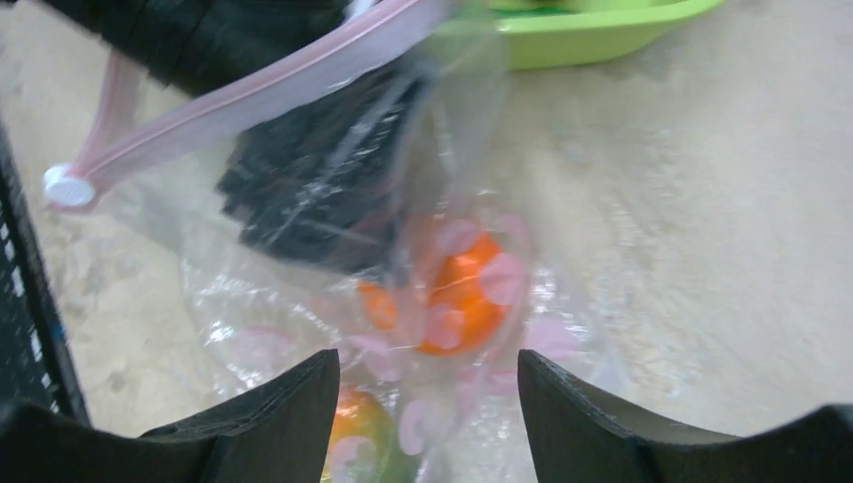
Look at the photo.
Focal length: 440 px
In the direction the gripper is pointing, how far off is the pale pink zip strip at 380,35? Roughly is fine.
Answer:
Still 5 centimeters.
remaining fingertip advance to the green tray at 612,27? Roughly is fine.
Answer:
I'd say 15 centimeters.
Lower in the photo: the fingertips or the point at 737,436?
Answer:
The point at 737,436 is lower in the photo.
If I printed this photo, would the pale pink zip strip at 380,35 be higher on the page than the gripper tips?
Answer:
Yes.
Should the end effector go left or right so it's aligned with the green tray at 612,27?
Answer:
Going by the photo, right.
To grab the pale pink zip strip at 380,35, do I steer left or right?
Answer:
Pretty sure it's left.
